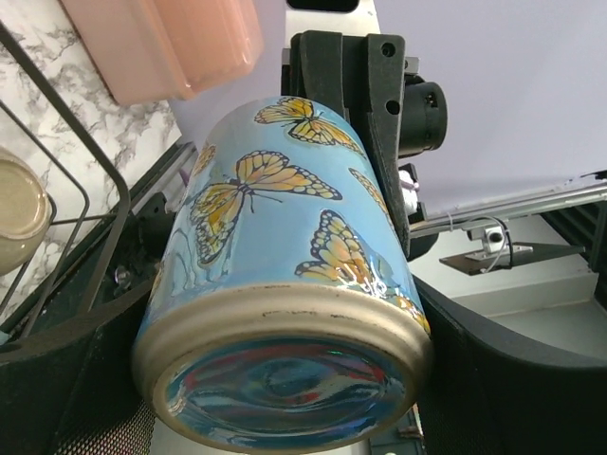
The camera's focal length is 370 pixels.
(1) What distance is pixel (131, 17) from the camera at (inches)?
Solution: 18 inches
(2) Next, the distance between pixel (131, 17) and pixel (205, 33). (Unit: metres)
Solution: 0.09 metres
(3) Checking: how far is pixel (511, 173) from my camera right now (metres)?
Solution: 0.78 metres
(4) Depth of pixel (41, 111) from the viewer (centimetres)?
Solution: 40 centimetres
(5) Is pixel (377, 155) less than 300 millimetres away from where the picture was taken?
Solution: yes
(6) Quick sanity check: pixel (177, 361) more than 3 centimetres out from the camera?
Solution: yes
